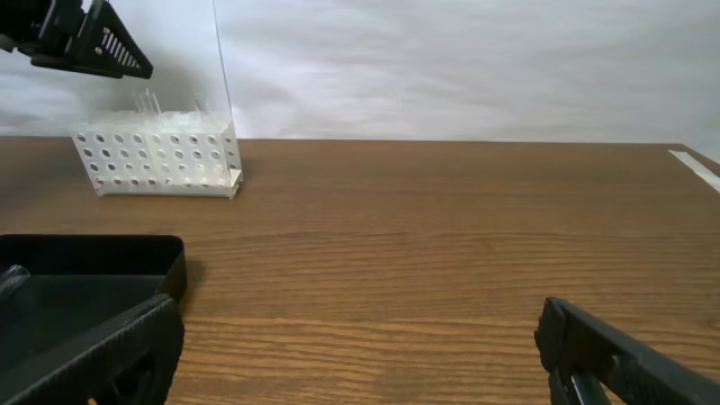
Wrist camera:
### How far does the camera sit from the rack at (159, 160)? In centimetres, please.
44.4 centimetres

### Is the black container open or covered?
Open

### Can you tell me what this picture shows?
It shows a mostly bare wooden-looking tabletop in front of a white backdrop, with a few lab-like items on the left and dark gripper fingers at the edges.

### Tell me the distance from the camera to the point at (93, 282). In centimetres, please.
33.5 centimetres

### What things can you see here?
A white rack with holes holding clear tubes, a black open container, dark gripper parts, a pale strip and a brown wood-grain table.

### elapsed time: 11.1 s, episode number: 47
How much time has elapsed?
11.1 s

